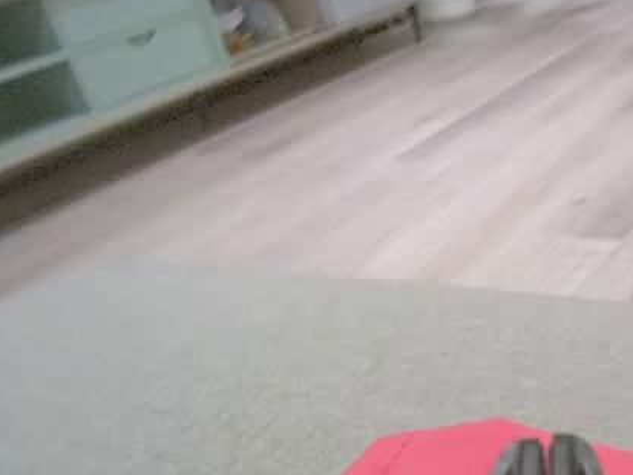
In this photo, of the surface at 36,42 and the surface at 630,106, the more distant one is the surface at 36,42.
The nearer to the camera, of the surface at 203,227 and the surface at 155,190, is the surface at 203,227.
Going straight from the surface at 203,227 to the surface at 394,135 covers fifty-seven centimetres.
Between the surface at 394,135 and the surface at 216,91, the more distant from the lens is the surface at 216,91.
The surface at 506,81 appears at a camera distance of two hundred thirty-two centimetres.
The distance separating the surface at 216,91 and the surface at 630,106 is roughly one hundred fifty-six centimetres.
